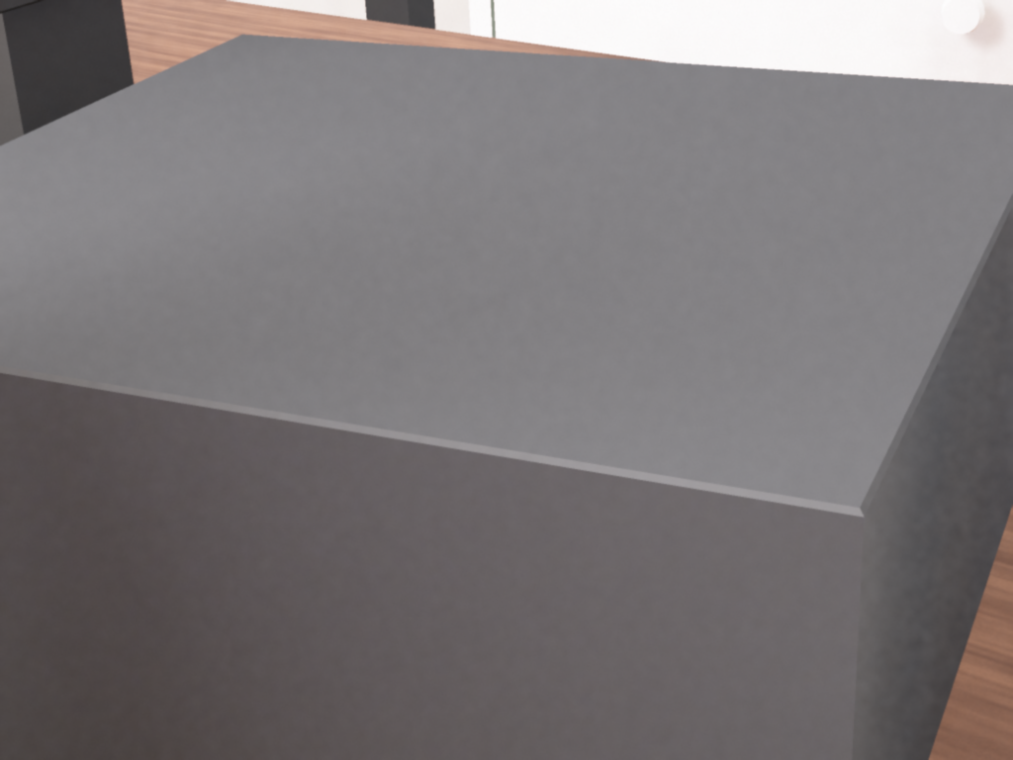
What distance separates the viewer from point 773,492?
221 millimetres

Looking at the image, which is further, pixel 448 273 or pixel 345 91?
pixel 345 91

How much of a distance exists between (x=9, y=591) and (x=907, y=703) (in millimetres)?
154

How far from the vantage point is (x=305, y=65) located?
1.410ft

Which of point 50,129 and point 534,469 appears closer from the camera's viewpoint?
point 534,469

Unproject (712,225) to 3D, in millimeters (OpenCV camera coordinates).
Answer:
(38, -29, 312)

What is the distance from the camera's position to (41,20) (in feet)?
1.84

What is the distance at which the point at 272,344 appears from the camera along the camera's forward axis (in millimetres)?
272

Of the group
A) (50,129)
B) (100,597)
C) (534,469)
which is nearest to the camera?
(534,469)

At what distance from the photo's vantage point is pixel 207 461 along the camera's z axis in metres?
0.26

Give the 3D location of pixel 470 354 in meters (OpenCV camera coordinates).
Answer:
(-0.006, -0.004, 0.265)

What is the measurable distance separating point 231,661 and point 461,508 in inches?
2.29

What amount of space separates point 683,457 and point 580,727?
0.05 m

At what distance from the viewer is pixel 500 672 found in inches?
9.96

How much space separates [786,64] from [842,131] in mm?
848

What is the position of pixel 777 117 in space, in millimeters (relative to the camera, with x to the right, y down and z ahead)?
(60, -58, 371)

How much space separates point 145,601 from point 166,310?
0.05m

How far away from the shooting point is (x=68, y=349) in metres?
0.28

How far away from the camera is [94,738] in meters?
0.30

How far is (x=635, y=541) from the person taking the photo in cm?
23.3

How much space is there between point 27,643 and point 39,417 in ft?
0.16

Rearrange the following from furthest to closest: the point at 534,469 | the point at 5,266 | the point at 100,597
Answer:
the point at 5,266 > the point at 100,597 > the point at 534,469

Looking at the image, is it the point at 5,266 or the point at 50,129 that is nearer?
the point at 5,266
